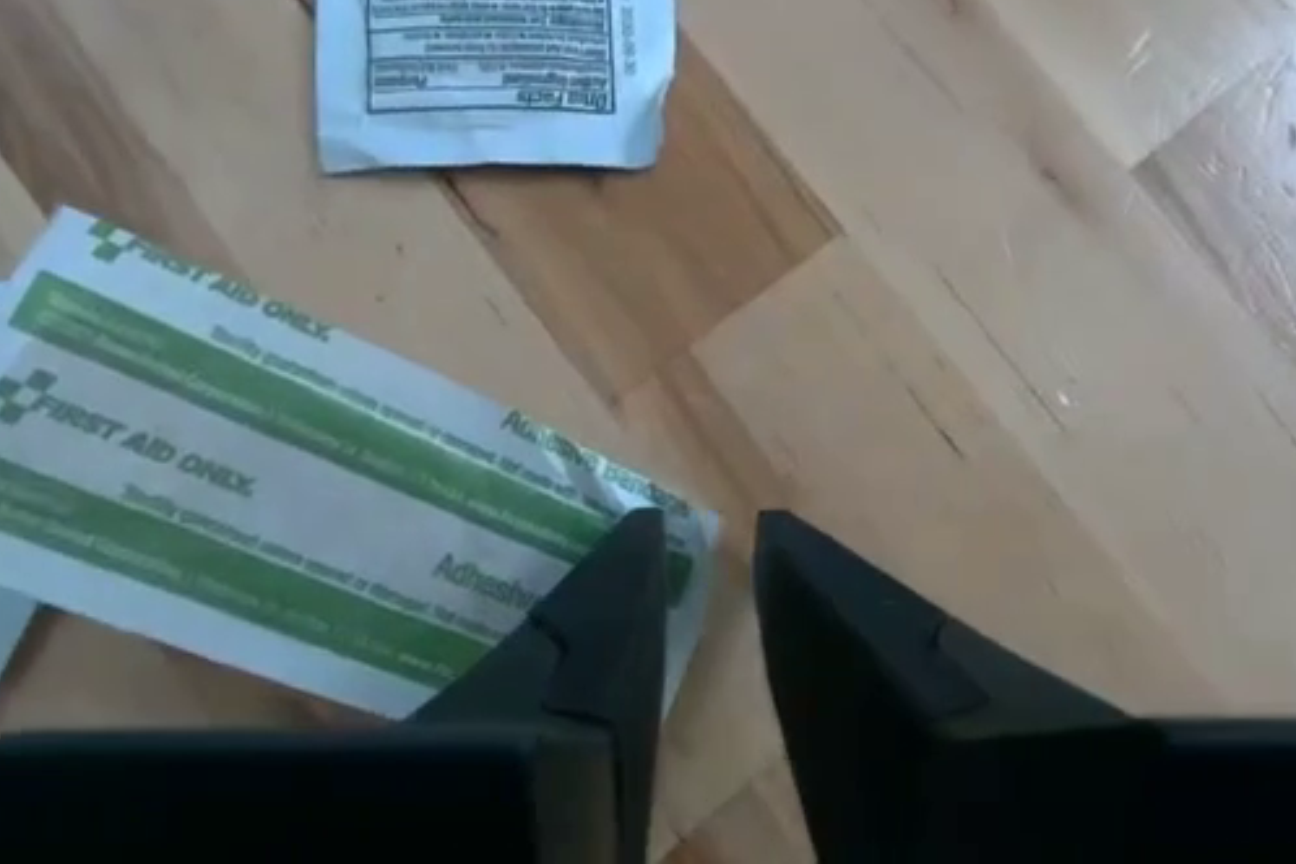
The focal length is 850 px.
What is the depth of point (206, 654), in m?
0.10
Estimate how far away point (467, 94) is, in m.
0.12
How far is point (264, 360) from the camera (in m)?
0.11
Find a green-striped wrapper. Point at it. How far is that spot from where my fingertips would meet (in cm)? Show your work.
Where the fingertips would meet: at (721, 542), depth: about 10.9 cm
Green-striped wrapper: at (287, 459), depth: about 10.7 cm
Forward = object depth - fingertip depth = 10.7 - 10.9 = -0.2 cm
Right of the fingertips: about -5.5 cm
Down from the fingertips: about -1.1 cm
Distance = sqrt(forward^2 + right^2 + down^2) = sqrt((-0.2)^2 + (-5.5)^2 + (-1.1)^2) = 5.6 cm
